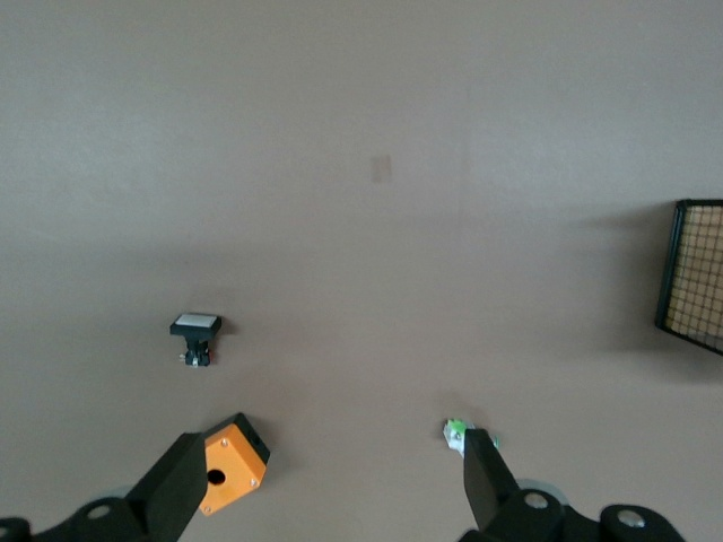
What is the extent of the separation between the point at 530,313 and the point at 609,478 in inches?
10.15

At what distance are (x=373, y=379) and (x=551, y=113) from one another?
377 mm

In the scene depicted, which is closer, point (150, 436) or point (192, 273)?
point (192, 273)

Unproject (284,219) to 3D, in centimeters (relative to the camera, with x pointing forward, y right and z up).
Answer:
(50.9, -9.4, 6.5)

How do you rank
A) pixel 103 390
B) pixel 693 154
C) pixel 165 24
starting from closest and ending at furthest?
pixel 165 24, pixel 693 154, pixel 103 390

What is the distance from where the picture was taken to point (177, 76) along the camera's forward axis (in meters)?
0.48

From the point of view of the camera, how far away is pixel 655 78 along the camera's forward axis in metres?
0.49

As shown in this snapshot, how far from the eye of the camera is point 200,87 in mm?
481

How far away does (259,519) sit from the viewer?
0.58 m

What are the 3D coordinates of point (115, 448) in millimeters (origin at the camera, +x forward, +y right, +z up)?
(558, -321, -223)

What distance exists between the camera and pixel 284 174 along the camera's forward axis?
0.50 meters

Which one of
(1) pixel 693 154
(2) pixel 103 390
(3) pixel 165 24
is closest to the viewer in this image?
(3) pixel 165 24

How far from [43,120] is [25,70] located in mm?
53

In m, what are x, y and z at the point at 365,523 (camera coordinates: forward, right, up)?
(0.584, 0.000, -0.332)

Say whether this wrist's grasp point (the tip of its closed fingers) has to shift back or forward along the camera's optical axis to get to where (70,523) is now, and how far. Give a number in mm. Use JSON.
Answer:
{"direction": "back", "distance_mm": 64}

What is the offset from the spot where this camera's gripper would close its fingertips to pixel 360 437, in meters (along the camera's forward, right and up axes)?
(0.397, 0.005, -0.145)

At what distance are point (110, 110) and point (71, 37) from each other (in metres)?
0.08

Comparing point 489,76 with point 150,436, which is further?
point 150,436

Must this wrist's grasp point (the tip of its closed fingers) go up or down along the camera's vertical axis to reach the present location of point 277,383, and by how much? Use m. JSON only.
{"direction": "down", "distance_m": 0.072}

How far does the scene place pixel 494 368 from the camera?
54.6 centimetres

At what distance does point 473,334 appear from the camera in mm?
538

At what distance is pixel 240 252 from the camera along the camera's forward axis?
0.52 m

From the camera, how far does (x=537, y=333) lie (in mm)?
539

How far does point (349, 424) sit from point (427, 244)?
0.812 ft

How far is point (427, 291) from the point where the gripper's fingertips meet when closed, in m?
0.38

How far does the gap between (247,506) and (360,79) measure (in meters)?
0.55

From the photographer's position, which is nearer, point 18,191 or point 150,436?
point 18,191
